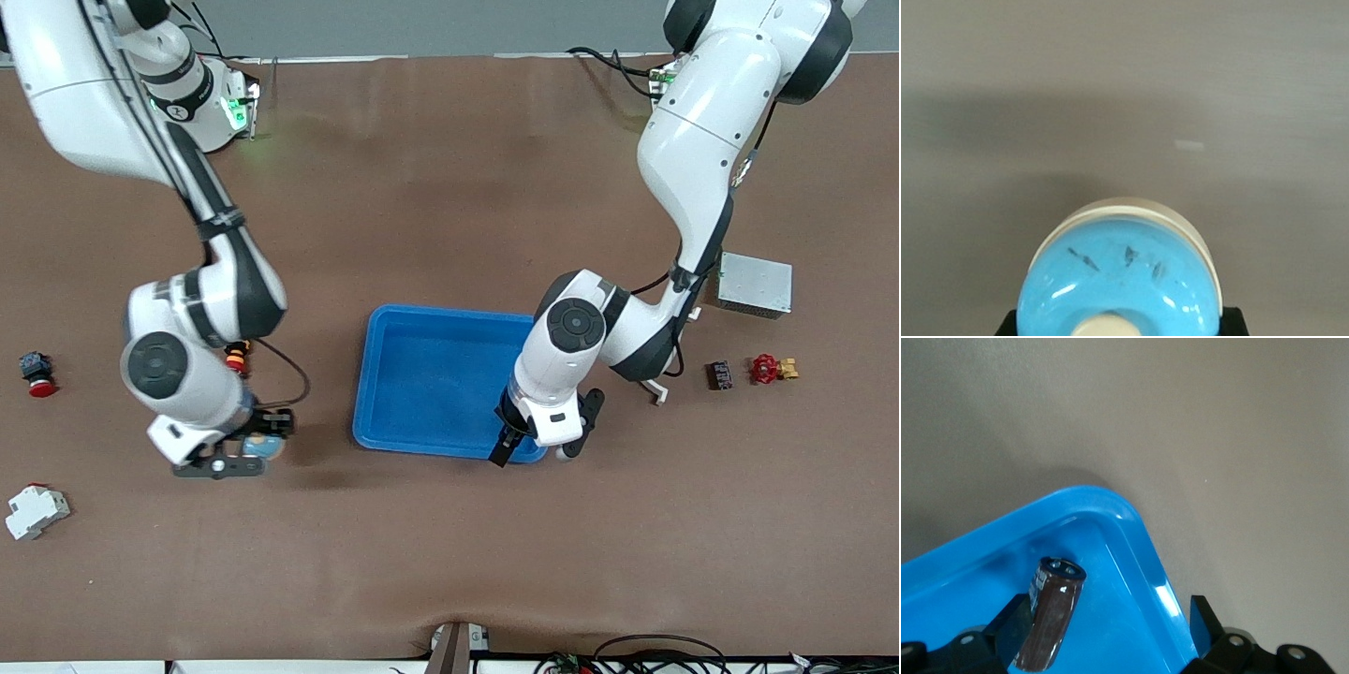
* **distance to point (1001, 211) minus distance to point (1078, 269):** 5.1 inches
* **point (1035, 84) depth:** 9.4 inches
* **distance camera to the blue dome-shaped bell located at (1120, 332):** 4.5 inches
